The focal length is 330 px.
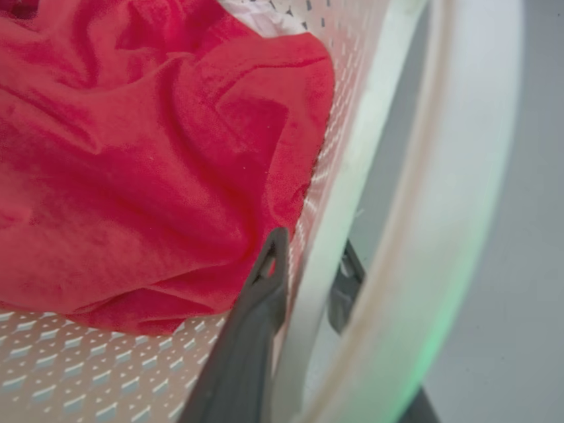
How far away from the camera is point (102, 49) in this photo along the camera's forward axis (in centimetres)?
23.4

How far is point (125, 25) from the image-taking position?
229 mm

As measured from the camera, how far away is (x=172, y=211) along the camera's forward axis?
201 millimetres

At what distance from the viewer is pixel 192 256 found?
19.7 cm

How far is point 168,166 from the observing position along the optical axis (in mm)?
193

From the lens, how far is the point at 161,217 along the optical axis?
207 millimetres
